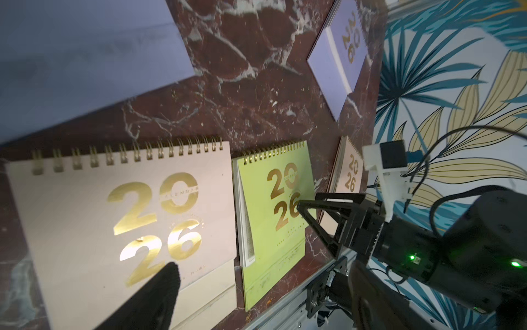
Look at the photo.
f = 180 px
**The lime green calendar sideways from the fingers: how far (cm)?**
Right 1.2 cm

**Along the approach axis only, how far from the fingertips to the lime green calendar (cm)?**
15.7 cm

